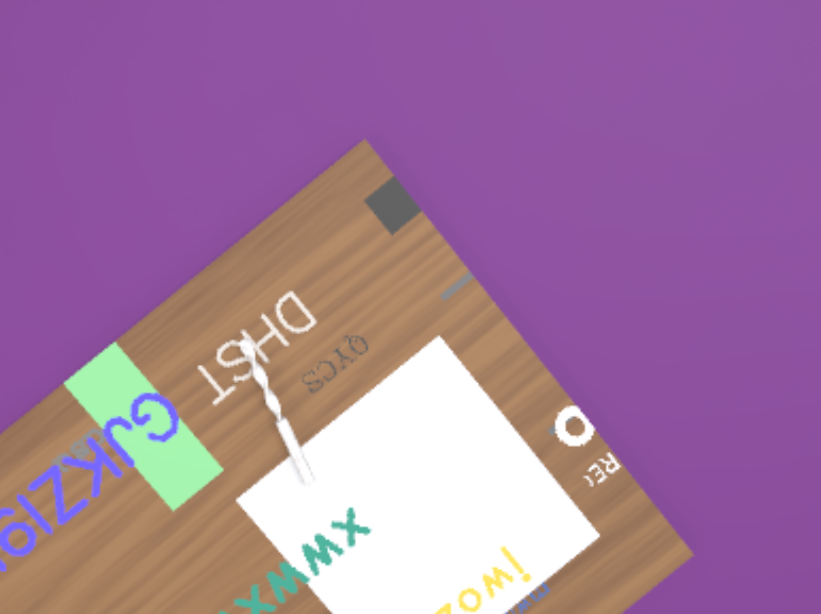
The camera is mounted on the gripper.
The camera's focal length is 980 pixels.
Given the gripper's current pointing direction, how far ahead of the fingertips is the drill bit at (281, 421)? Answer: Close to 22.3cm.
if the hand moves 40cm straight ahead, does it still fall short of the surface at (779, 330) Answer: No.
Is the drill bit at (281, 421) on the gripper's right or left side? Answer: Left, I think.
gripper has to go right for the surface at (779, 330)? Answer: Yes.
